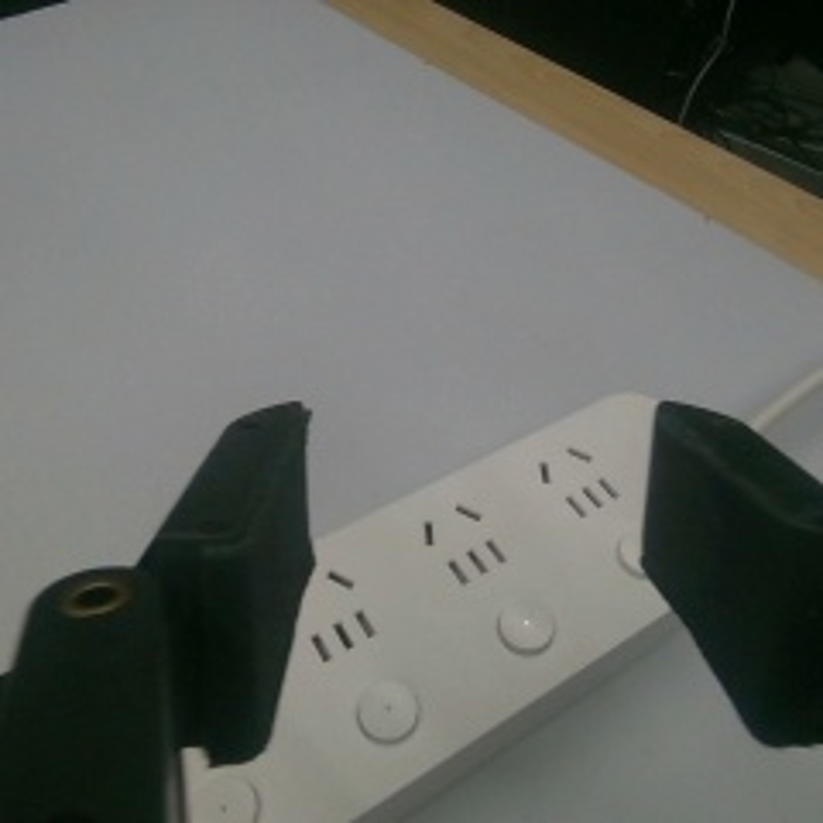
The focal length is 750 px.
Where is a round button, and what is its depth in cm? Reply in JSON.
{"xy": [389, 711], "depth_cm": 17.5}
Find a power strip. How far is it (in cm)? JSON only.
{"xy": [481, 605], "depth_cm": 19.5}
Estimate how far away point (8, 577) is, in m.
0.226
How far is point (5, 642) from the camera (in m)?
0.214
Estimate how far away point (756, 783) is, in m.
0.200
